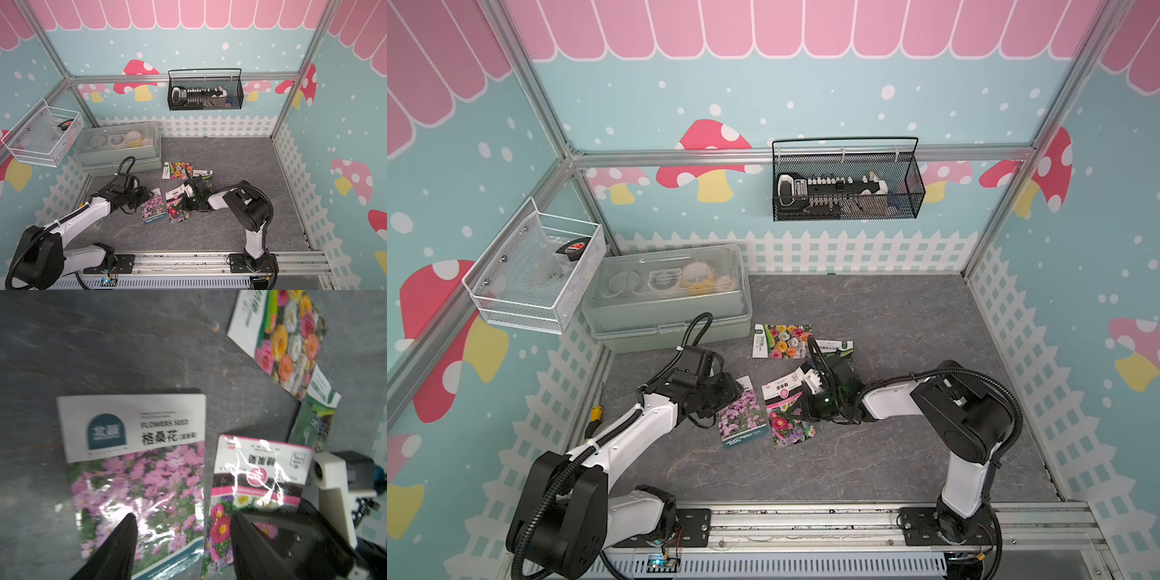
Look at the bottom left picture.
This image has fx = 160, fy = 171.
pre-approach gripper alignment for the pink-flower packet at column 134, row 466 = left: 4 centimeters, then up: 0 centimeters
fingertip approach distance the rose packet at column 283, row 335 = 17 centimeters
lateral and vertical fingertip move to the rose packet at column 283, row 335 = right: 13 centimeters, then up: 10 centimeters
TCP to the pink-flower packet at column 134, row 466 along tool axis = 5 centimeters
